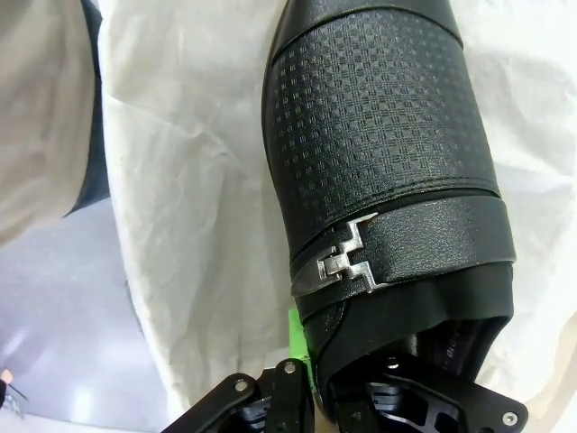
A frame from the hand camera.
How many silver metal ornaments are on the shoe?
There is one silver metal ornament on the shoe.
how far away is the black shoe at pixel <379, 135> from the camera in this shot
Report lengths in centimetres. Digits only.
9.8
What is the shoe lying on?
A wrinkled white sheet
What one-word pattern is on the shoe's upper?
Woven
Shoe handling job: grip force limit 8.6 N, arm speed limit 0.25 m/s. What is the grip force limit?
The grip force limit is 8.6 N.
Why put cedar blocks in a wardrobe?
To help keep moths away
